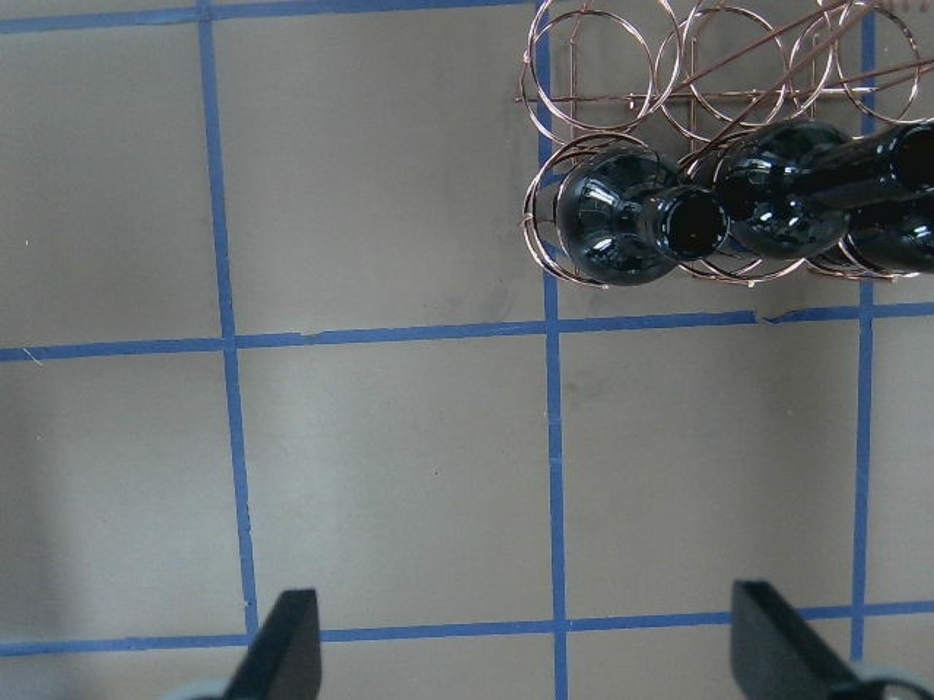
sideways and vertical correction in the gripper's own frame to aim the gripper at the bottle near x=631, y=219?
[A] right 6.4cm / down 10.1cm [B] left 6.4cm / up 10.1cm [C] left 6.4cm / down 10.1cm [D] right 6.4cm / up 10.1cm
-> [D] right 6.4cm / up 10.1cm
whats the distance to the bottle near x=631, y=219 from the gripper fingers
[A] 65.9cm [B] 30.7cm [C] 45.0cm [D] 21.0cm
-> [D] 21.0cm
